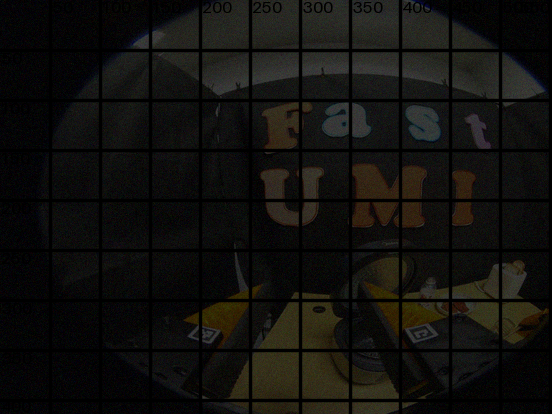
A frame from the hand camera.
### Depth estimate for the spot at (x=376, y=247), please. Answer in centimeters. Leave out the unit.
29.4

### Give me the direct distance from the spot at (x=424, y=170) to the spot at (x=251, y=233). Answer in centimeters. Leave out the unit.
98.5

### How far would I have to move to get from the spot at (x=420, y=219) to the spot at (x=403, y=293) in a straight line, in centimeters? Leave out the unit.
46.2

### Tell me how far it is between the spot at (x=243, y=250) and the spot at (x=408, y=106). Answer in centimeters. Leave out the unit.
128.2

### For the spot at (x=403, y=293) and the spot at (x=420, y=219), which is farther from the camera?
spot at (x=420, y=219)

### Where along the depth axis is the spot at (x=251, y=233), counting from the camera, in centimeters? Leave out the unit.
105.2

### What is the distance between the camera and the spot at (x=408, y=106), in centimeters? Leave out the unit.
60.9

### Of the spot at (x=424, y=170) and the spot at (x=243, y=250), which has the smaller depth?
spot at (x=424, y=170)

